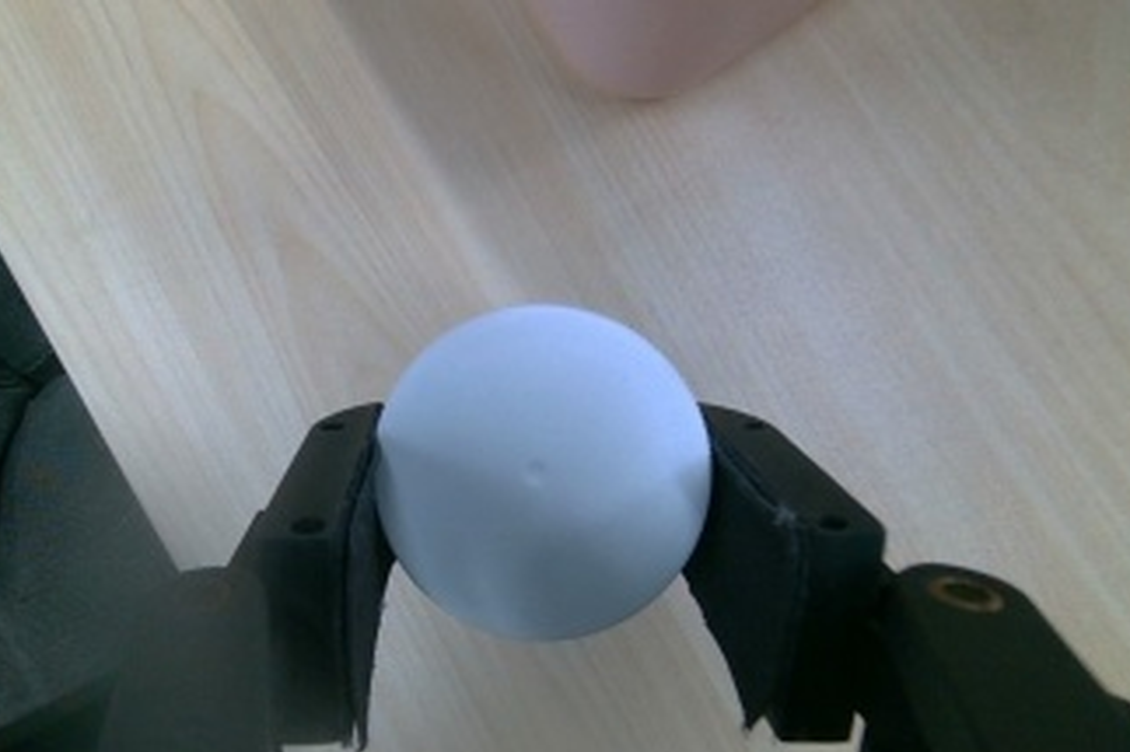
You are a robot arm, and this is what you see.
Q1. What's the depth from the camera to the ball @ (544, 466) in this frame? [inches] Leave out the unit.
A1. 3.4

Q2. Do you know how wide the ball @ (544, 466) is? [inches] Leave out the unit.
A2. 1.6

